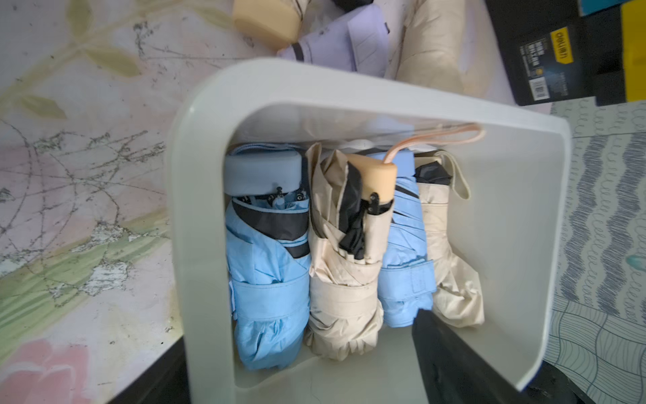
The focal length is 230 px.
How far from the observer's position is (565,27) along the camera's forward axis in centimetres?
31.4

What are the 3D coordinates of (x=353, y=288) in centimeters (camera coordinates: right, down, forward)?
(2.5, 6.2, 16.6)

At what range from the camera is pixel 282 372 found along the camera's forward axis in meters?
0.20

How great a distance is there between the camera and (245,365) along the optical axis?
0.573 feet

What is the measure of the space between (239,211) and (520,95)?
534mm

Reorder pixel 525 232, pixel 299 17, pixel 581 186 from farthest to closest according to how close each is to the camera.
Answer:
pixel 581 186
pixel 525 232
pixel 299 17

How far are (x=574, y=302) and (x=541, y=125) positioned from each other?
0.62 m

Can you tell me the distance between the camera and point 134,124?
165 millimetres

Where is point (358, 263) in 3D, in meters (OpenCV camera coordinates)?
(0.028, 0.044, 0.160)

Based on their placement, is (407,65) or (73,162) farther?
(407,65)

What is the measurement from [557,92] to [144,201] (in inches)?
23.37

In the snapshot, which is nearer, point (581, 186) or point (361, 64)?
point (361, 64)

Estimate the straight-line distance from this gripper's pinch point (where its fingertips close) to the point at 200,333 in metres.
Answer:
0.05

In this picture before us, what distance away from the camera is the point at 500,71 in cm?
39.8

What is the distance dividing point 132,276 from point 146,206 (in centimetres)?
5.2

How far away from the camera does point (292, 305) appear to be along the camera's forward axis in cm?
17.2

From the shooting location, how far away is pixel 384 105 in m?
0.09

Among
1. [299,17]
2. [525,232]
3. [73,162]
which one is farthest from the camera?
[525,232]

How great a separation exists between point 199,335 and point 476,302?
0.27m

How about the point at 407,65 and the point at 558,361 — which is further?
the point at 558,361

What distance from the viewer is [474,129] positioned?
5.05 inches

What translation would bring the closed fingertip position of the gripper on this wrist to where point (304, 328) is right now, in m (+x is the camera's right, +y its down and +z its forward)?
(-0.013, 0.063, 0.113)

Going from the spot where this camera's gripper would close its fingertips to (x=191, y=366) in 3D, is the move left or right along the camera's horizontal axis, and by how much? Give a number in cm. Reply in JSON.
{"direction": "left", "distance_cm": 3.8}

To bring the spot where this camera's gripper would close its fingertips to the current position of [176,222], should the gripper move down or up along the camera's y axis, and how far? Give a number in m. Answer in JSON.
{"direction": "up", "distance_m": 0.044}

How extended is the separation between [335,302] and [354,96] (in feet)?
0.46

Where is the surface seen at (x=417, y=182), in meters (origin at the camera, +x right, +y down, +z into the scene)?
(0.106, -0.014, 0.244)

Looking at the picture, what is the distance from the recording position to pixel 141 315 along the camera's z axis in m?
0.18
